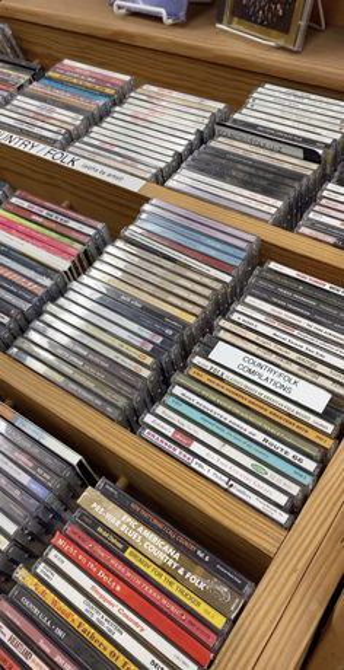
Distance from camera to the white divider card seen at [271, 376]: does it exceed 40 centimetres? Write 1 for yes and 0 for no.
1

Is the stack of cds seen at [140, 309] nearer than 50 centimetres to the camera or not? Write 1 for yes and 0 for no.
0

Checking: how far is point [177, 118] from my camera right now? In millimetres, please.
840 millimetres

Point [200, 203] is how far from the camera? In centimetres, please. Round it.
76 centimetres

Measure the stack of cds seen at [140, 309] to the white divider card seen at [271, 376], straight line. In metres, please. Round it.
0.14 metres

